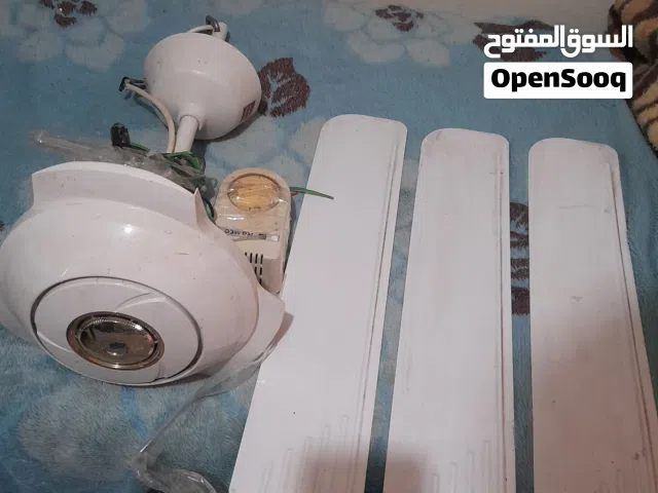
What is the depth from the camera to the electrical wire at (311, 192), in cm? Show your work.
Opposite edges: (290, 192), (333, 197)
Physical size across the view ≈ 5.8 cm
Size in the image = √((333 - 290)² + (197 - 192)²) = 43 px
Focal length ≈ 470 px
Depth = focal length · physical size / size in the image = 470 · 5.8 / 43 = 63.4 cm
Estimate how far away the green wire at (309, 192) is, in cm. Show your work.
Opposite edges: (290, 192), (333, 197)
Physical size across the view ≈ 5.8 cm
Size in the image = √((333 - 290)² + (197 - 192)²) = 43 px
Depth = focal length · physical size / size in the image = 470 · 5.8 / 43 = 63.4 cm
